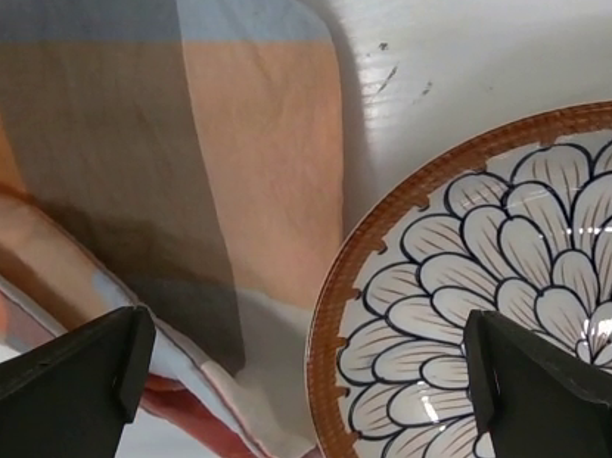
Please report how much more distance separates the camera from the surface at (134, 304) than from the surface at (308, 370).
[A] 0.017 m
[B] 0.170 m
[C] 0.036 m
[D] 0.079 m
Answer:
[C]
Could you estimate how far the surface at (391, 46) is from the camera?
[A] 0.331 m
[B] 0.203 m
Answer:
[B]
Straight-line distance, the surface at (350, 68) to the surface at (344, 367)?
[A] 0.171 m
[B] 0.112 m
[C] 0.073 m
[D] 0.048 m
Answer:
[B]
